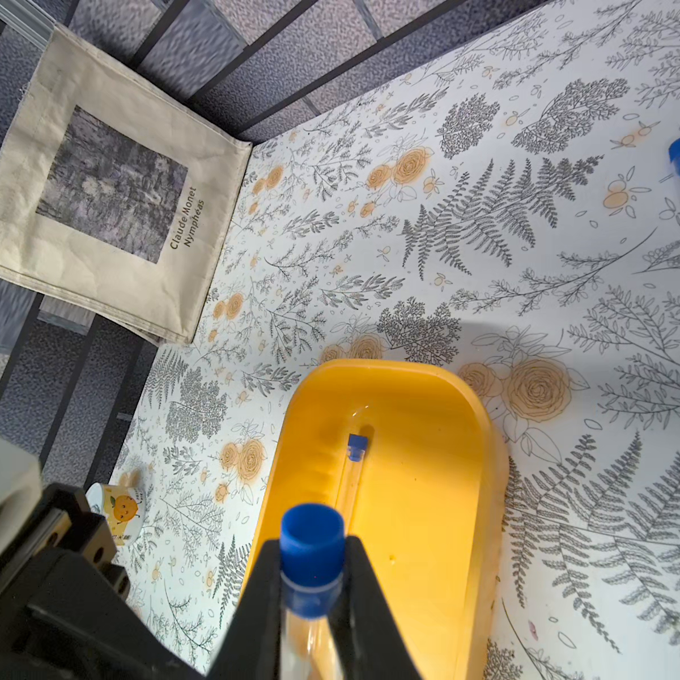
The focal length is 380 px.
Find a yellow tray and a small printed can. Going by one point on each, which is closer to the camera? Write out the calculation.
Yellow tray: at (434, 473), depth ≈ 27.5 cm
Small printed can: at (117, 501), depth ≈ 51.7 cm
Compare the depths: 27.5 < 51.7
Closer to the camera: yellow tray
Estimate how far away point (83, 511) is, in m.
0.166
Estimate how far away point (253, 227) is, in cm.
58.6
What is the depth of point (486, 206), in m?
0.319
